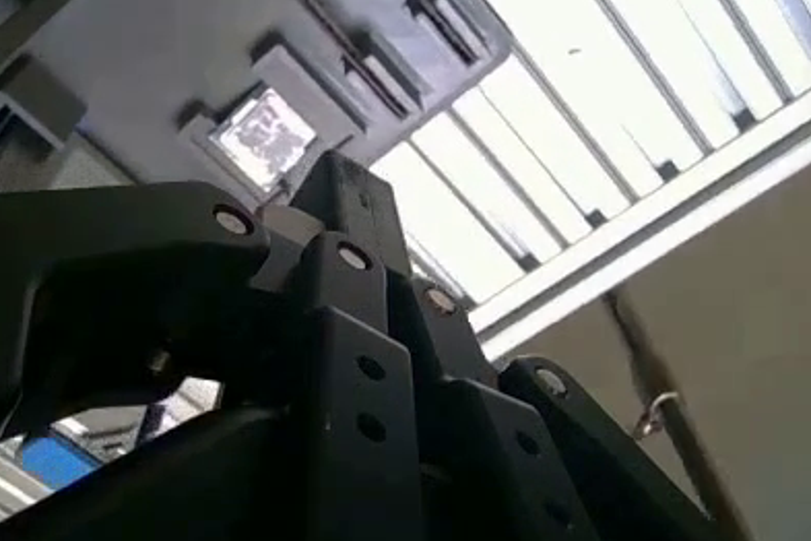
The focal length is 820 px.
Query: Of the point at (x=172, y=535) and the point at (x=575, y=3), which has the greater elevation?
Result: The point at (x=172, y=535)
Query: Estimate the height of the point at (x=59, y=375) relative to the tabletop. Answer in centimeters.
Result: Approximately 26.8 centimetres
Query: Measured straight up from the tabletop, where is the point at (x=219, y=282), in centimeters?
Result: Approximately 25.4 centimetres
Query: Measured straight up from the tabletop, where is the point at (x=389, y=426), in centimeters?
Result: Approximately 28.1 centimetres
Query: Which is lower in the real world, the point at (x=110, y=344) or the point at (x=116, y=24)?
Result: The point at (x=116, y=24)
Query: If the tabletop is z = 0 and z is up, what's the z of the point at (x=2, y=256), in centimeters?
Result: Approximately 27.0 centimetres
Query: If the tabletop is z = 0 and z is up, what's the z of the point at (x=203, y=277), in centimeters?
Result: Approximately 25.5 centimetres
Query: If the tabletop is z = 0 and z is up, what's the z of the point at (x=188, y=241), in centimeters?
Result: Approximately 25.5 centimetres
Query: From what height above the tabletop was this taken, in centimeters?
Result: Approximately 34.0 centimetres
